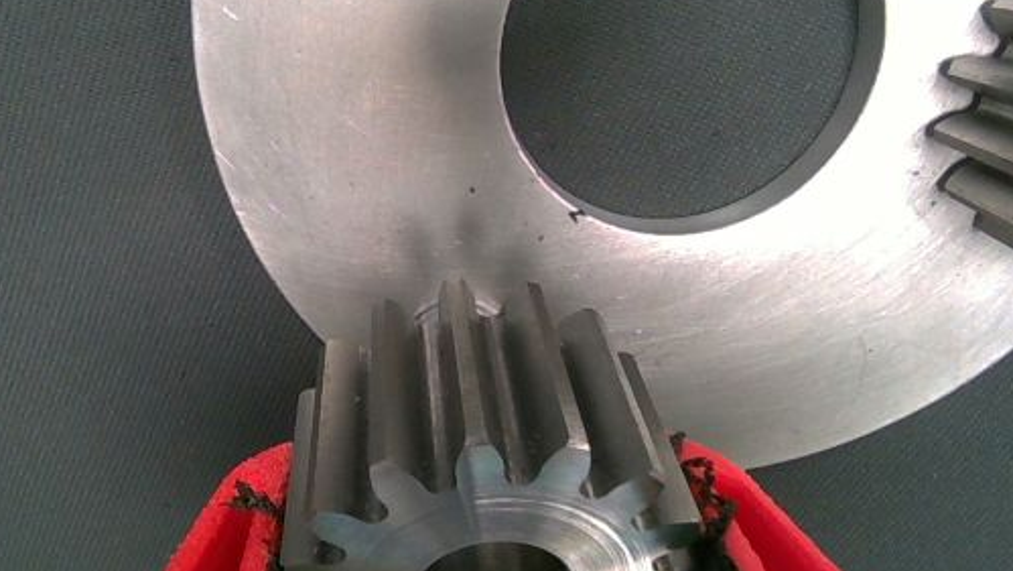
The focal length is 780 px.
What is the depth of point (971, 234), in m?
0.111
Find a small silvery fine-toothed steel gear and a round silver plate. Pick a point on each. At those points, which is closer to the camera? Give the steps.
Small silvery fine-toothed steel gear: pixel (490, 513), depth ~ 7.4 cm
Round silver plate: pixel (792, 320), depth ~ 11.8 cm
Depths: 7.4 < 11.8
Closer to the camera: small silvery fine-toothed steel gear
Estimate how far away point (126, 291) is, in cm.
13.2
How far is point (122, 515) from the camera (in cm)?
15.0
